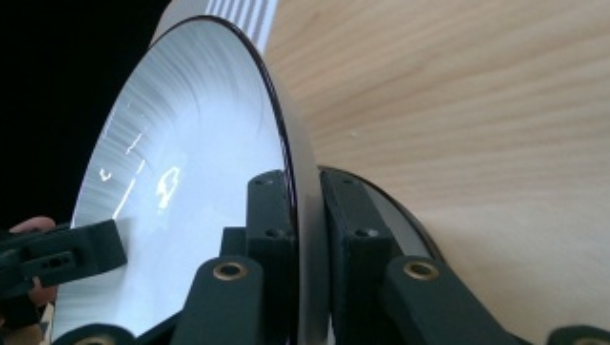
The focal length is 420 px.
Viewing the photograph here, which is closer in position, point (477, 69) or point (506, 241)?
point (506, 241)

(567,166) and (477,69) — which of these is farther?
(477,69)

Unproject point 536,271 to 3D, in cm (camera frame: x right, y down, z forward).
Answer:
(8.1, 3.5, 15.3)

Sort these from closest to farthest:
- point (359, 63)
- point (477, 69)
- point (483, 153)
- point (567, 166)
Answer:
point (567, 166) → point (483, 153) → point (477, 69) → point (359, 63)

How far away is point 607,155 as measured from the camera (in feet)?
0.51

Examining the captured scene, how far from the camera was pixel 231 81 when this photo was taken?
6.64 inches

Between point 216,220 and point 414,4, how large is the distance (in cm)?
18.0

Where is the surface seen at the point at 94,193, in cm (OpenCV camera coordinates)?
(-11.6, 1.2, 21.8)

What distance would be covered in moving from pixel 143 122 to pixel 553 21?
7.67 inches

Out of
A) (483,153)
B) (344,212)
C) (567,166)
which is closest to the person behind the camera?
(344,212)

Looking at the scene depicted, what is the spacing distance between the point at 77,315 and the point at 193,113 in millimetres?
124

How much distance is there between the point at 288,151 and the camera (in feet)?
0.30

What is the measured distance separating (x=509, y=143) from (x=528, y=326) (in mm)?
73

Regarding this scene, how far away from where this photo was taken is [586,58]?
175 mm

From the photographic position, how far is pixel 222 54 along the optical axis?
16.7 cm

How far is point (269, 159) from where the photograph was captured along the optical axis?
0.492 feet

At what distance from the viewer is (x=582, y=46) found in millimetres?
178

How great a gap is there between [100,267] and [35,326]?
0.07 m

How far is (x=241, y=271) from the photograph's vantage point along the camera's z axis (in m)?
0.07

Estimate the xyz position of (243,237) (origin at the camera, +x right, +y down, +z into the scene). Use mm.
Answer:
(-13, 14, 87)

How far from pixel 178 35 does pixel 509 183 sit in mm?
152

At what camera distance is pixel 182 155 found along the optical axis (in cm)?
19.4

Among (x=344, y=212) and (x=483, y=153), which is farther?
(x=483, y=153)
